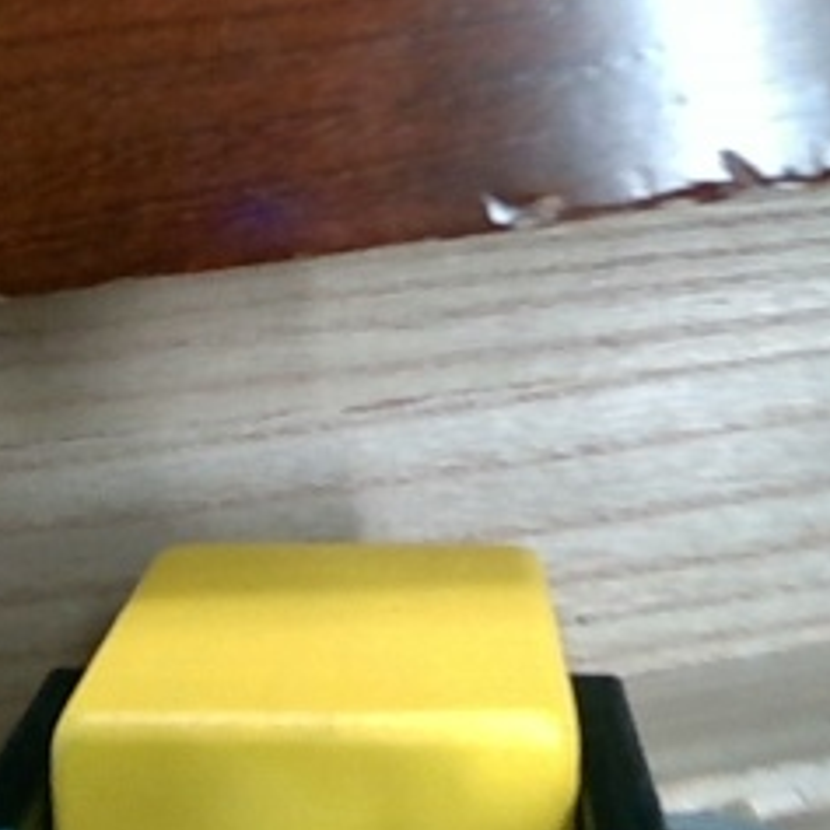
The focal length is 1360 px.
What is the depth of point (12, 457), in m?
0.231
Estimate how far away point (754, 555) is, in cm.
24.6
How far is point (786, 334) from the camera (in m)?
0.243
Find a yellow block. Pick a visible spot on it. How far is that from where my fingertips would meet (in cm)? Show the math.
Where the fingertips would meet: at (343, 747), depth ≈ 16.4 cm
Yellow block: at (320, 740), depth ≈ 12.6 cm
Forward = object depth − fingertip depth = 12.6 − 16.4 = -3.8 cm
Right of the fingertips ≈ 0.0 cm
Down from the fingertips ≈ -1.4 cm
Distance = √(forward² + right² + down²) = √((-3.8)² + 0.0² + (-1.4)²) = 4.0 cm
